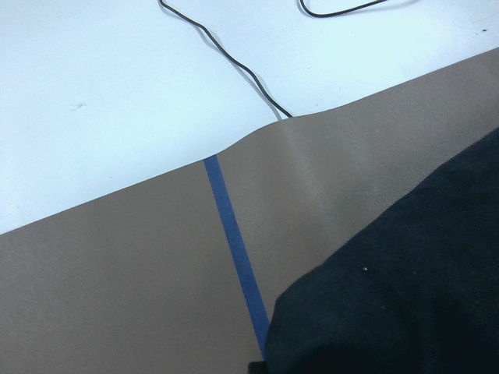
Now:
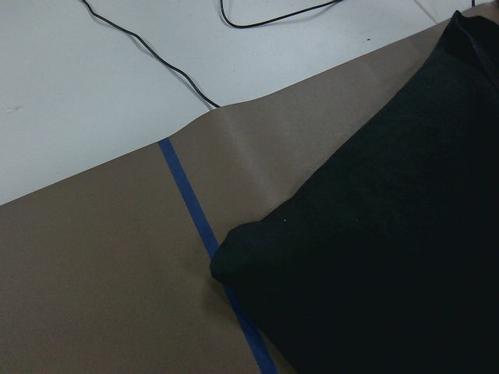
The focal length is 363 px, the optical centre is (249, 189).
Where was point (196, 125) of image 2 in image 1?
[249, 142]
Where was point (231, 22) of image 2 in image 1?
[309, 10]
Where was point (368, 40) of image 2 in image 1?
[484, 31]
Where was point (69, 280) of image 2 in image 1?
[91, 316]
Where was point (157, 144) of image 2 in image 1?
[203, 163]
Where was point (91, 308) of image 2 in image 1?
[109, 355]
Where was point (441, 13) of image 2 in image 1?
out of view
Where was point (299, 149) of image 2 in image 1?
[378, 181]
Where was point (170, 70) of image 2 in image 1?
[235, 67]
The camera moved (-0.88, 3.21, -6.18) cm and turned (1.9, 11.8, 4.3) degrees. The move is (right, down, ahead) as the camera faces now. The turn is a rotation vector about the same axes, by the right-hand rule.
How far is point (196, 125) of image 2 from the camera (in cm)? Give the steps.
In image 1: (249, 142)
Lens distortion: small
With the camera's turn undone = (249, 142) rotated by (-1.9, -11.8, -4.3) degrees = (170, 156)
Shift in y = 156 - 125 = 31 px
Pixels from centre = 156 - 189 = -33 px
Depth = (focal length * move down - pixels from centre * move ahead) / shift = (363 * 3.21 - (-33) * (-6.18)) / 31 = (1165.23 - 203.94) / 31 = 961.29 / 31 = 31.0 cm
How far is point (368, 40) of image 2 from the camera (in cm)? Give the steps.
In image 1: (484, 31)
Lens distortion: small
With the camera's turn undone = (484, 31) rotated by (-1.9, -11.8, -4.3) degrees = (377, 47)
Shift in x = 377 - 368 = 9 px, too small to triangulate
Estimated depth ≈ 49.2 cm
